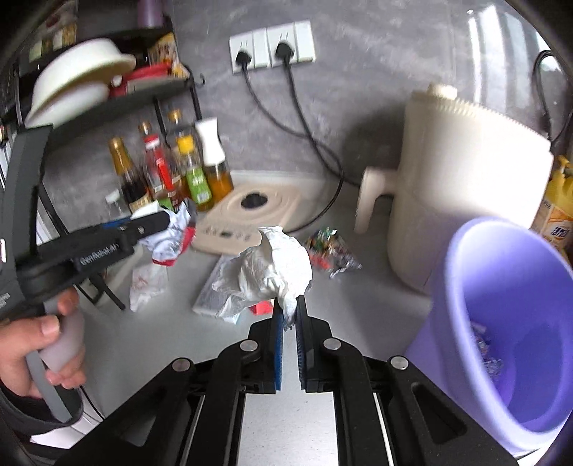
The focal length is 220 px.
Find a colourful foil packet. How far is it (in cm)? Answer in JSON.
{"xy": [330, 251], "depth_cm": 29.4}
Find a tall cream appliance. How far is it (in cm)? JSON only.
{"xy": [466, 186], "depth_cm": 15.5}
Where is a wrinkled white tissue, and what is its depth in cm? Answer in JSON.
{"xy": [272, 272], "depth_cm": 11.3}
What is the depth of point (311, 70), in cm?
31.2
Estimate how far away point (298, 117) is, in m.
0.39
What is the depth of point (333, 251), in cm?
29.9
